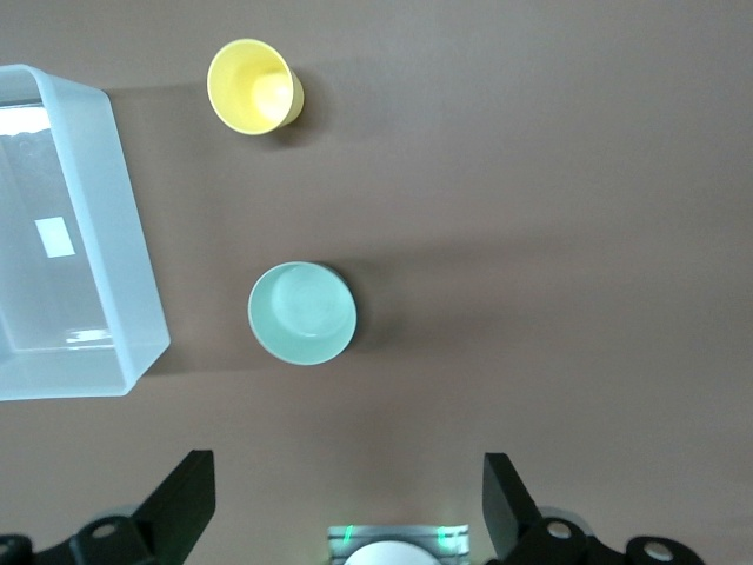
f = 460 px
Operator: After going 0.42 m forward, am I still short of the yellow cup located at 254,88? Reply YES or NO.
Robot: NO.
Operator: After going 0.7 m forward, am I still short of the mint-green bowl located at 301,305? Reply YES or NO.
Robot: NO.
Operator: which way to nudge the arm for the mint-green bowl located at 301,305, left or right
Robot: Left.
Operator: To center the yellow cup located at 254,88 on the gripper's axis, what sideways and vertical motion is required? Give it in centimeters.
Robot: Left: 12.0 cm and up: 24.0 cm.
